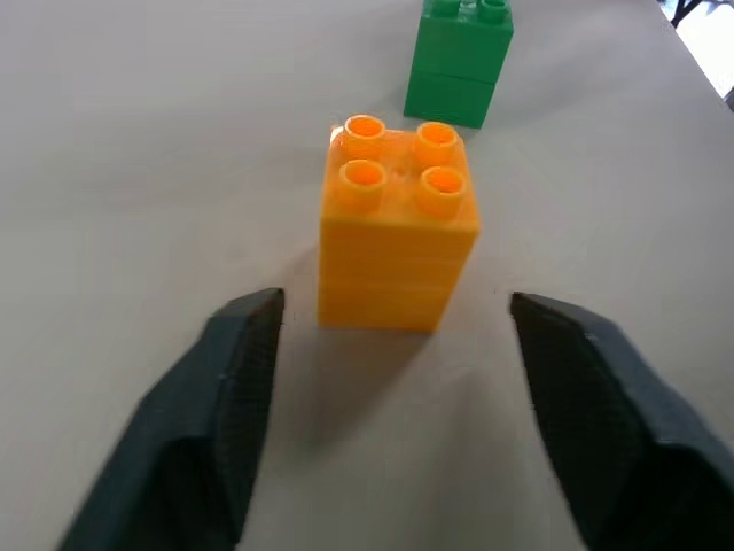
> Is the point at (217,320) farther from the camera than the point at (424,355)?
no
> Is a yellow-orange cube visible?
yes
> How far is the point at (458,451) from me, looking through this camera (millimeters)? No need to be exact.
92 mm
